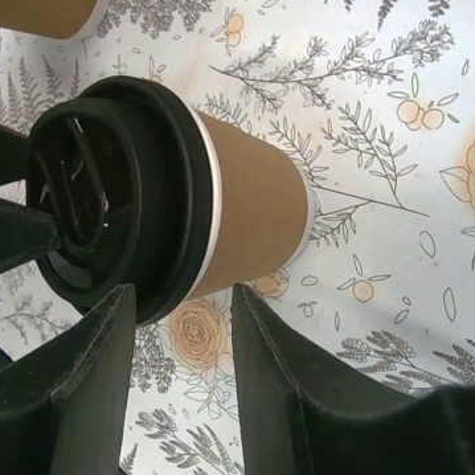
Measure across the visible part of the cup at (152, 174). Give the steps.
Real size: about 8.0 cm
Edges: (113, 78), (203, 296)
Apparent size = sqrt((203 - 113)^2 + (296 - 78)^2) = 236 px
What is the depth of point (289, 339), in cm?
10.1
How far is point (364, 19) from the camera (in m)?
0.23
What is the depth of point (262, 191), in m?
0.19
